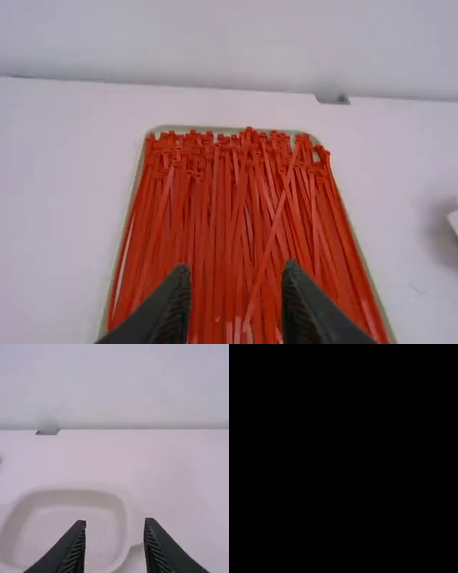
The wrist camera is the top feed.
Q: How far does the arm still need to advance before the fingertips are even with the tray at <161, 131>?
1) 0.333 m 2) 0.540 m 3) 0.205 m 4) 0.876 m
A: 1
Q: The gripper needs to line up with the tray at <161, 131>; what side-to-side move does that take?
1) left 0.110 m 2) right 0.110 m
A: 1
